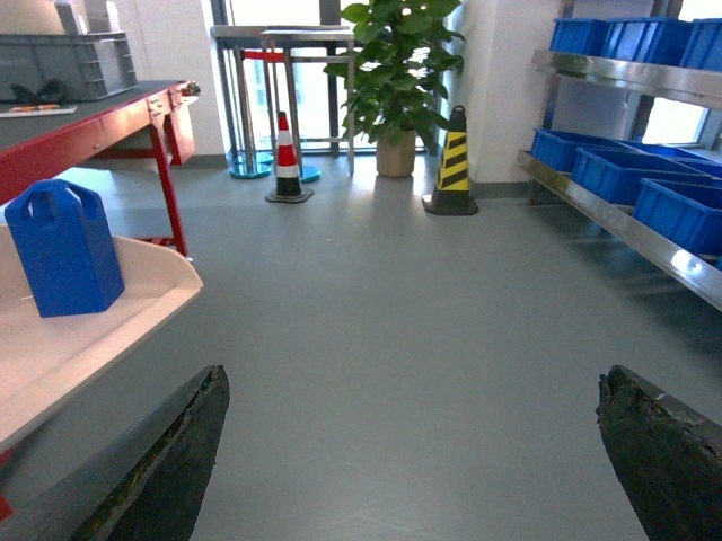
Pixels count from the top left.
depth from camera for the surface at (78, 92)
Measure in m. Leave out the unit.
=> 1.611
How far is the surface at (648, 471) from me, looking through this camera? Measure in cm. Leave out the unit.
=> 8.1
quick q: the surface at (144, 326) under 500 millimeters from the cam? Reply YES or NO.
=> YES
